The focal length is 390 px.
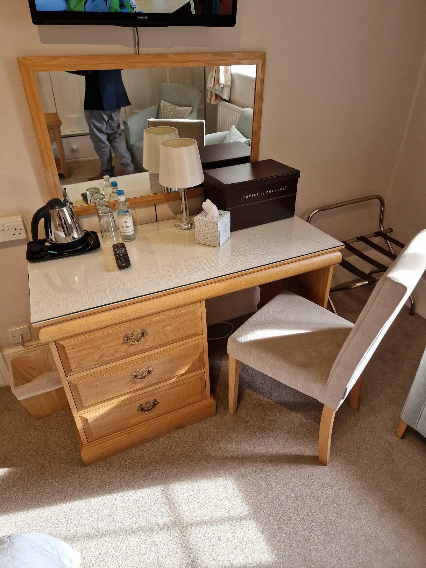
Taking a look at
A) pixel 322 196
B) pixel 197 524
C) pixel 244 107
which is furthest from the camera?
pixel 322 196

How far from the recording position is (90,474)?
4.94 ft

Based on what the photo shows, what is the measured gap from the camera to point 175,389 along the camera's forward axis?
61.1 inches

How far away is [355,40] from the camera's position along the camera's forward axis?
1.71 meters

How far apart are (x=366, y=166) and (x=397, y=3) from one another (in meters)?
0.73

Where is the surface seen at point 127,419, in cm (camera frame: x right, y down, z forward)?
(-33, 53, 152)

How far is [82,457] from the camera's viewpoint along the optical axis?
4.90ft

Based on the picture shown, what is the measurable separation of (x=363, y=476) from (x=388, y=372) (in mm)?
597

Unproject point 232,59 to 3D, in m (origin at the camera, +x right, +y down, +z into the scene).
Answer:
(0.07, -0.86, 1.47)

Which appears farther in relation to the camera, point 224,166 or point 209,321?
point 209,321

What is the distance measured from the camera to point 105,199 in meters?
1.55

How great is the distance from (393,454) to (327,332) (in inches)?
22.6

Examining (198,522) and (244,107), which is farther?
(244,107)

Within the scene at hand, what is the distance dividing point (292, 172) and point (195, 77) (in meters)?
0.53

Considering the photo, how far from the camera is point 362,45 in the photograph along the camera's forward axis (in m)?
1.74

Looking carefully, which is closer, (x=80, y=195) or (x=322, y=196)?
(x=80, y=195)

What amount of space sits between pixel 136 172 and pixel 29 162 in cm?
39

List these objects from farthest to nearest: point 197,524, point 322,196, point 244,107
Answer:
point 322,196, point 244,107, point 197,524

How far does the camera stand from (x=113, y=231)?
5.00 ft

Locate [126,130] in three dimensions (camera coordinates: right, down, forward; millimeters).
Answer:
(-323, -575, 1444)

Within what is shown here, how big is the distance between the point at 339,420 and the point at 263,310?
596mm

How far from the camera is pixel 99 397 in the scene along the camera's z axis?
1388 mm

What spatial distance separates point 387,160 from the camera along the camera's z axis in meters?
2.17
